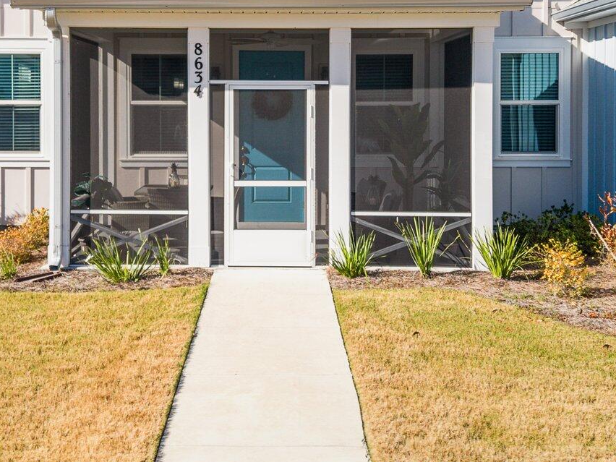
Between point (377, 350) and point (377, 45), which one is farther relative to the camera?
point (377, 45)

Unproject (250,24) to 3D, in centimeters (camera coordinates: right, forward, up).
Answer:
(-63, 1055, 226)

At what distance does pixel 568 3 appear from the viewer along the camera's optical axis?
1309 cm

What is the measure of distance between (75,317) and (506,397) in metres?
4.12

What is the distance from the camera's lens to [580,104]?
13038 mm

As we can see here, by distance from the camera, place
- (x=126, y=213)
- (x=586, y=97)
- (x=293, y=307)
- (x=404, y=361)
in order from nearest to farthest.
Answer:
(x=404, y=361) → (x=293, y=307) → (x=126, y=213) → (x=586, y=97)

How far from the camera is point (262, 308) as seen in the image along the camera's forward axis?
9003 millimetres

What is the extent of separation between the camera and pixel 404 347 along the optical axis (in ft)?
25.3

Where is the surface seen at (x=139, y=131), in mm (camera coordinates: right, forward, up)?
(-1989, 11335, 1170)

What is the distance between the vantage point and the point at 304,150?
10757 millimetres

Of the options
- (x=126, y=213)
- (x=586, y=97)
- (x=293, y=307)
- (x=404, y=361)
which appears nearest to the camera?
(x=404, y=361)

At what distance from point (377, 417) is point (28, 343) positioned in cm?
325

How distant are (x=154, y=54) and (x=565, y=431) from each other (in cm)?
773

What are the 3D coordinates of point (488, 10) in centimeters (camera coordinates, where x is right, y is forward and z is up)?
(194, 1040, 238)

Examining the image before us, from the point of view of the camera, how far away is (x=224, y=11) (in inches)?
412

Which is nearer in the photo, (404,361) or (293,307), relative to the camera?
(404,361)

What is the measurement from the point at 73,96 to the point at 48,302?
111 inches

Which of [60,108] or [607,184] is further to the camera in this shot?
[607,184]

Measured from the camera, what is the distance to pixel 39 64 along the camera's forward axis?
13076 mm

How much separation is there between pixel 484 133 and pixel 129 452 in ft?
20.8

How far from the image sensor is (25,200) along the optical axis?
13.3m

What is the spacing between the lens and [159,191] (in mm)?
11002

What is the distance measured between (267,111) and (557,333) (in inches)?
164
